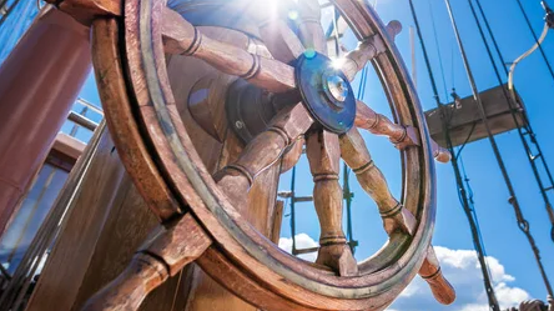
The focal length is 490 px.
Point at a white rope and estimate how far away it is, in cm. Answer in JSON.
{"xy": [524, 56], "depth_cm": 264.5}
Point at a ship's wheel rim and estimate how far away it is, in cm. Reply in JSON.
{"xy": [191, 164], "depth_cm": 81.8}
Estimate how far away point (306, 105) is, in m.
1.096
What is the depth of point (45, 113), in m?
2.910
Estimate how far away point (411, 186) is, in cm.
131.3
